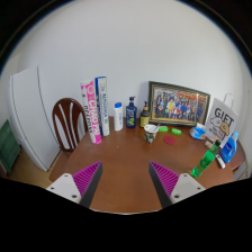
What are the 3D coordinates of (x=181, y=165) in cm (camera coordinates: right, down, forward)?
(31.8, 23.1, 46.3)

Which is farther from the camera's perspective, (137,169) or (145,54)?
(145,54)

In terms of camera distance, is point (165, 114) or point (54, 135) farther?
point (54, 135)

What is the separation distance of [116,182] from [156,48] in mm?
928

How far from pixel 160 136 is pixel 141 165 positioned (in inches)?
11.62

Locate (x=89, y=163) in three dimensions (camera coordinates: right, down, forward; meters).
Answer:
(-0.202, 0.210, 0.488)

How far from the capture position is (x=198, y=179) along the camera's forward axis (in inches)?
14.26

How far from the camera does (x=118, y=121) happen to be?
699 mm

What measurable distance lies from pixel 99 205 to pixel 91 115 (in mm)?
447

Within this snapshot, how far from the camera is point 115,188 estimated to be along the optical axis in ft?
1.237

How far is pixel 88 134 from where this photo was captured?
700 millimetres

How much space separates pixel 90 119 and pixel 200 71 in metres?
0.991

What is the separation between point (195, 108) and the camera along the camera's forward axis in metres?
0.717

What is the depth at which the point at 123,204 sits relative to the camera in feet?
1.020

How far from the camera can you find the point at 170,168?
0.463m

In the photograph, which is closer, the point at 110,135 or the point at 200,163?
the point at 200,163

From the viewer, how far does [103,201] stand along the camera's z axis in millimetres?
314
